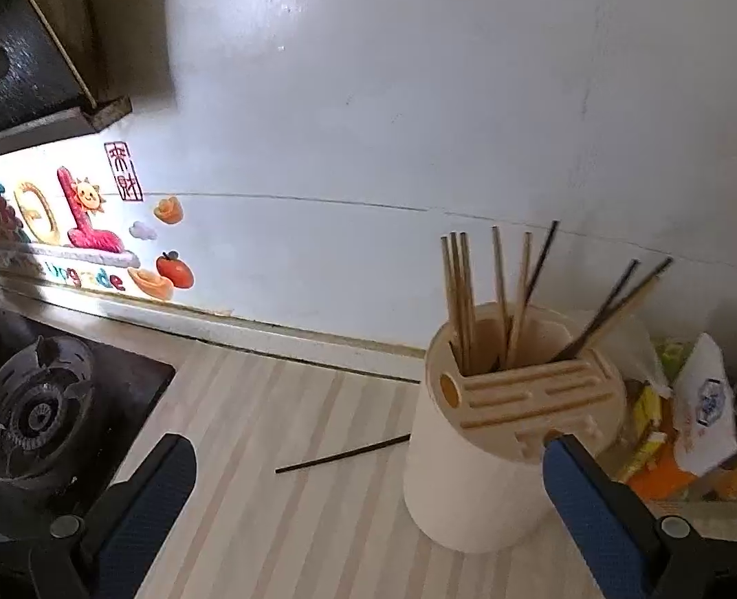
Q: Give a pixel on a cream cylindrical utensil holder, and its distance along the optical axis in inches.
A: column 485, row 466, 8.9 in
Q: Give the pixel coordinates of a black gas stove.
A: column 34, row 418
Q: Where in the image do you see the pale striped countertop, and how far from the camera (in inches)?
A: column 295, row 569, 12.8 in
